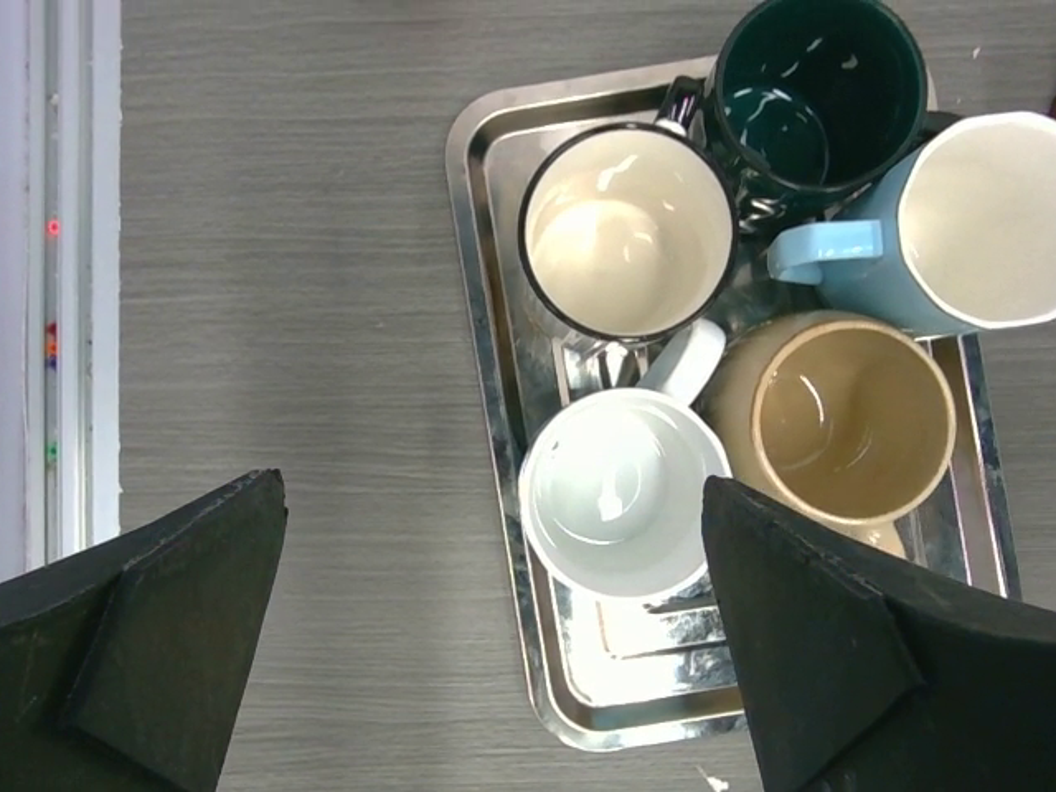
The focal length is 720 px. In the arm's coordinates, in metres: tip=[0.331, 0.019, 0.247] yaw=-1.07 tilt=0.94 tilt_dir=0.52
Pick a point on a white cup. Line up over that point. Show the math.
White cup: at (627, 452)
Spot straight below the gripper: (506, 463)
Error right in the image ≈ 0.055 m
Error up in the image ≈ 0.006 m
Image right, in the arm's axes = (cos(yaw), sin(yaw)) = (cos(-1.07), sin(-1.07)) = (0.480, -0.877)
Image up, in the arm's axes = (-sin(yaw), cos(yaw)) = (0.877, 0.480)
Move = error right × image right + error up × image up = 0.055 × (0.480, -0.877) + 0.006 × (0.877, 0.480) = (0.032, -0.045) m
New position = tip + move = (0.331, 0.019) + (0.032, -0.045) = (0.363, -0.026) m
Length of the move = √(0.032² + (-0.045)²) = 0.055 m
Already lined up (within 0.02 m)? 0.055 ≥ 0.02, so no
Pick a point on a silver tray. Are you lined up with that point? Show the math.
Silver tray: at (627, 664)
Spot straight below the gripper: (506, 463)
Error right in the image ≈ 0.064 m
Error up in the image ≈ -0.106 m
Image right, in the arm's axes = (cos(yaw), sin(yaw)) = (cos(-1.07), sin(-1.07)) = (0.480, -0.877)
Image up, in the arm's axes = (-sin(yaw), cos(yaw)) = (0.877, 0.480)
Move = error right × image right + error up × image up = 0.064 × (0.480, -0.877) + (-0.106) × (0.877, 0.480) = (-0.062, -0.107) m
New position = tip + move = (0.331, 0.019) + (-0.062, -0.107) = (0.269, -0.088) m
Length of the move = √((-0.062)² + (-0.107)²) = 0.124 m
Lined up (within 0.02 m)? 0.124 ≥ 0.02, so no
